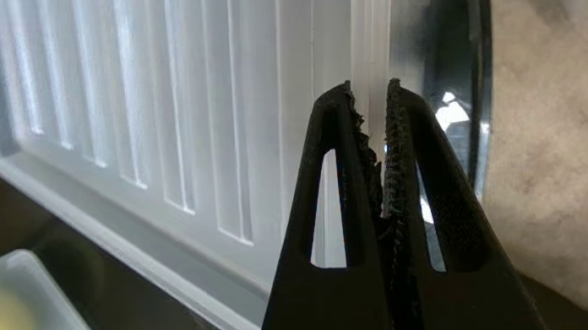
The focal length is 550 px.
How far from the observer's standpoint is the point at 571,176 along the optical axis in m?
0.64

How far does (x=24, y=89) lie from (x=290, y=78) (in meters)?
0.17

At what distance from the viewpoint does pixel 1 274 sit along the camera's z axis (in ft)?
1.08

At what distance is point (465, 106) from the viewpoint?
0.790ft

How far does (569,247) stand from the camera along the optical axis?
0.67 m

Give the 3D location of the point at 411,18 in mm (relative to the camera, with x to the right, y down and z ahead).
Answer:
(51, -64, 231)

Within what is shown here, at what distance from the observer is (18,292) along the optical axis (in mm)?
330

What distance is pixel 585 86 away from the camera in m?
0.60

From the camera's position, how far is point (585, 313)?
0.66m

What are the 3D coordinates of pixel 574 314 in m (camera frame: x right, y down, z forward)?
(0.329, 0.175, 0.637)

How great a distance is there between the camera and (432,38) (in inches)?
9.17

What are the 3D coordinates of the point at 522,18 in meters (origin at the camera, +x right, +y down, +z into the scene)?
(0.259, -0.167, 0.597)

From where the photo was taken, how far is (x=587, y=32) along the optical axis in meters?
0.58
